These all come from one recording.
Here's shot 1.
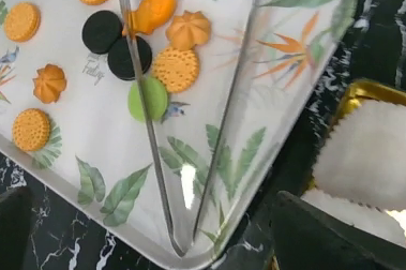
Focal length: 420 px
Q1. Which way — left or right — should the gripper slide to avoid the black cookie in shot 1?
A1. Right

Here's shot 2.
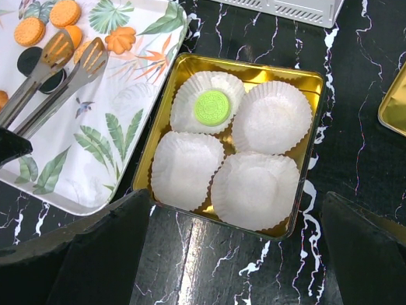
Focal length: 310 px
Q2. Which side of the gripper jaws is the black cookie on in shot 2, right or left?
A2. Left

